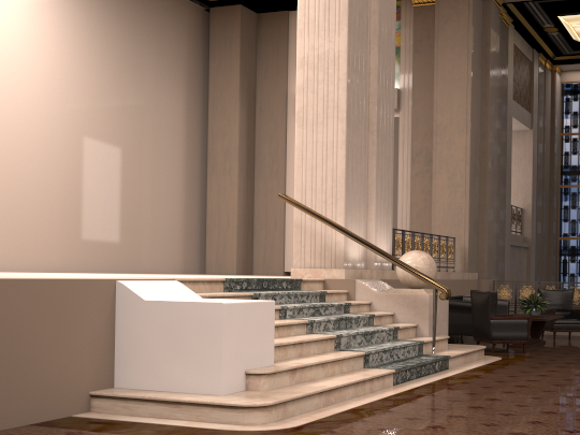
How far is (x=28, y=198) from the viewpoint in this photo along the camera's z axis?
49.0ft

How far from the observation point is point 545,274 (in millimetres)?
23062

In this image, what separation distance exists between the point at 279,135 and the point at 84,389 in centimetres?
1296

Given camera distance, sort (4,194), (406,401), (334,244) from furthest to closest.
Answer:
(4,194) → (334,244) → (406,401)

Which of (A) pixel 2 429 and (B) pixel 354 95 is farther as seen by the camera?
(B) pixel 354 95

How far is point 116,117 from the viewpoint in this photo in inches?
669

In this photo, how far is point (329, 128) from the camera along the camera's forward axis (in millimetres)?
11852

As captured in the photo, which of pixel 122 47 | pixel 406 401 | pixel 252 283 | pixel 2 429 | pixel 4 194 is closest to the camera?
pixel 2 429

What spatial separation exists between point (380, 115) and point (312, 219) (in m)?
1.94

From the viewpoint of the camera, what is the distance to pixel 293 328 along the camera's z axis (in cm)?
884

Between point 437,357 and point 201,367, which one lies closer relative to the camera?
point 201,367

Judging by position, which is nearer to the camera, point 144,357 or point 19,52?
point 144,357

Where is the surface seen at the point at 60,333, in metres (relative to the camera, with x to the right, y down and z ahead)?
(-1.58, 0.81, 6.63)

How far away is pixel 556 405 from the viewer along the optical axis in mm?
7462

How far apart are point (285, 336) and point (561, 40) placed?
1543 cm

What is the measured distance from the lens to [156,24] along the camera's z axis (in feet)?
59.5

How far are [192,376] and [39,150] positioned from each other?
9.18 meters

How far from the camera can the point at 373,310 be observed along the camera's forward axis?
11.4 meters

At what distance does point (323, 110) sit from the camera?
11910 mm

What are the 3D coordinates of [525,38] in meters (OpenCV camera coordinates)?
(5.25, -3.99, 21.04)

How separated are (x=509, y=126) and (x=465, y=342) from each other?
22.0 ft

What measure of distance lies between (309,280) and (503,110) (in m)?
9.29

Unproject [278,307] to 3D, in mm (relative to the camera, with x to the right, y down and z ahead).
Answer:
(-107, 878, 9185)
